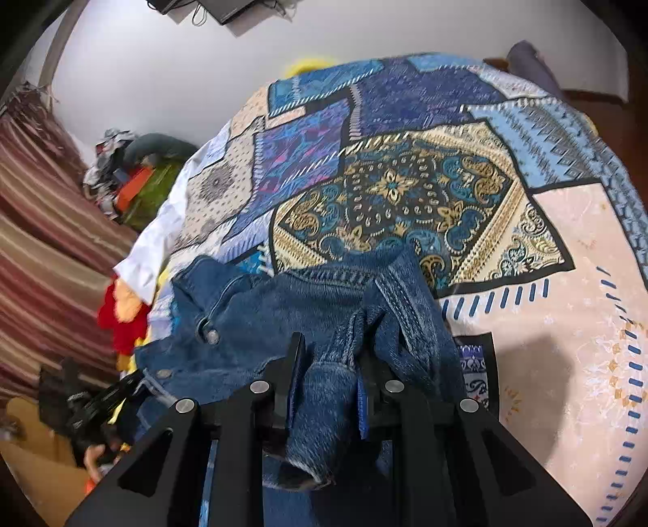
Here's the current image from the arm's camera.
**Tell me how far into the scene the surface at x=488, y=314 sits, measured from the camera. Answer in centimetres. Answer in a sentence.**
From the viewpoint of this photo, the surface at x=488, y=314 is 12.6 cm away.

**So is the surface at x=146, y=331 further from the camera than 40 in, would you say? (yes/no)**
no

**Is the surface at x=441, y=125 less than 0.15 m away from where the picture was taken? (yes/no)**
no

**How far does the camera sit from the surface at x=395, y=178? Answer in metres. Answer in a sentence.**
Measured from the camera, the surface at x=395, y=178 is 0.188 m away.

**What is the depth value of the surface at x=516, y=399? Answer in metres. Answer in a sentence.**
The camera sees the surface at x=516, y=399 at a depth of 0.101 m.

